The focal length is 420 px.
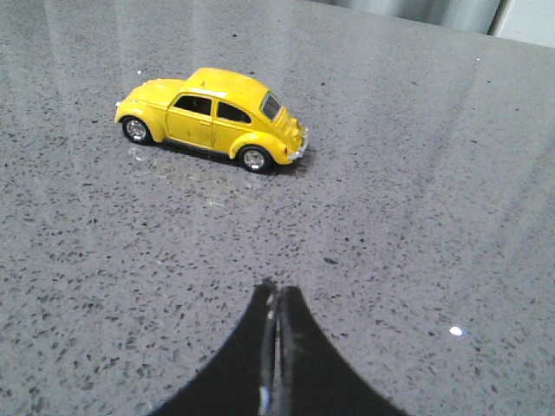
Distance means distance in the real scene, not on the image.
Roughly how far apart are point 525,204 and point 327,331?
6.44 inches

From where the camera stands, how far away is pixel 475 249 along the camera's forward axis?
21.5 cm

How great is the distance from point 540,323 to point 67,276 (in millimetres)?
196

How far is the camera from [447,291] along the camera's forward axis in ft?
0.621

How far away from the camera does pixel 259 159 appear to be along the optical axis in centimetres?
23.4

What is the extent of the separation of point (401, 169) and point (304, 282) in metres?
0.121

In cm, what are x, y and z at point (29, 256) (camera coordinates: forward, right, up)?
(17.3, -10.1, -2.3)

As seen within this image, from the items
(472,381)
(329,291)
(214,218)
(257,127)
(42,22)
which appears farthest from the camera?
(42,22)

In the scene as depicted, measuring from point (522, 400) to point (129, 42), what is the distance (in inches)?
14.73

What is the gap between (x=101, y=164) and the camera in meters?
0.228

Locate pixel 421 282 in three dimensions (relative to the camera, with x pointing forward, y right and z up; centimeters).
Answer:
(19.1, 6.3, -3.7)

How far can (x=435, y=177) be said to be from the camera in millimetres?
265

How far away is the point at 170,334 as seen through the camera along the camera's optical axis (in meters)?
0.154

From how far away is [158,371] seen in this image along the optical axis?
14.2cm

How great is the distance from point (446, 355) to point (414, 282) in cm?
3.6

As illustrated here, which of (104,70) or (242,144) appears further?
(104,70)

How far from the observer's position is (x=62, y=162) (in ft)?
0.739

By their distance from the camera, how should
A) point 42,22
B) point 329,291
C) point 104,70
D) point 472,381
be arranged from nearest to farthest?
1. point 472,381
2. point 329,291
3. point 104,70
4. point 42,22

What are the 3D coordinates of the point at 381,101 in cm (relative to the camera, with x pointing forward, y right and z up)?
(34.7, 8.2, 7.9)

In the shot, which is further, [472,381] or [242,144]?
[242,144]

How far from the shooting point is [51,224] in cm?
18.9

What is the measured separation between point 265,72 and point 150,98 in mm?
150

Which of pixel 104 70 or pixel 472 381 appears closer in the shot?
pixel 472 381
